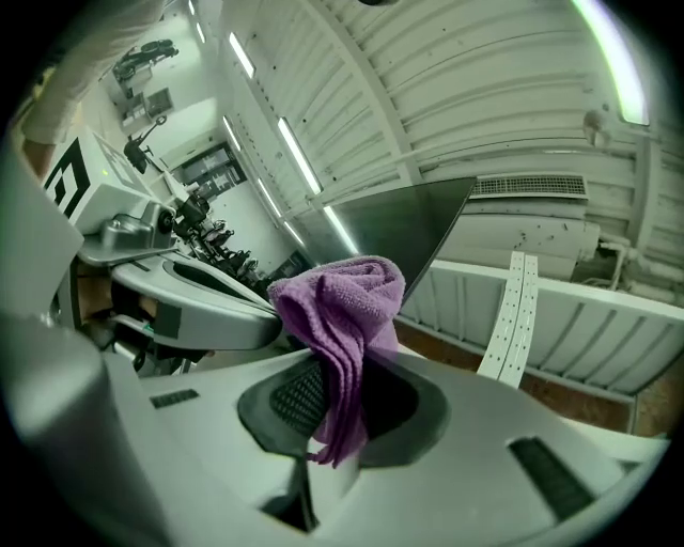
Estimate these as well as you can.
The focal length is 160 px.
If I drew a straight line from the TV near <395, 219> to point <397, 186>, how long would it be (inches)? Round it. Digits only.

69

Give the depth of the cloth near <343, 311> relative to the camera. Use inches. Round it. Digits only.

3

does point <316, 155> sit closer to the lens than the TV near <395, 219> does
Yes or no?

no

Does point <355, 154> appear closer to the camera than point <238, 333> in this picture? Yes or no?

no

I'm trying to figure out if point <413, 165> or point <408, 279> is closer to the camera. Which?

point <408, 279>

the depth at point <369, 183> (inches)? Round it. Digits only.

77

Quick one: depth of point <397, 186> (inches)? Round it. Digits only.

66

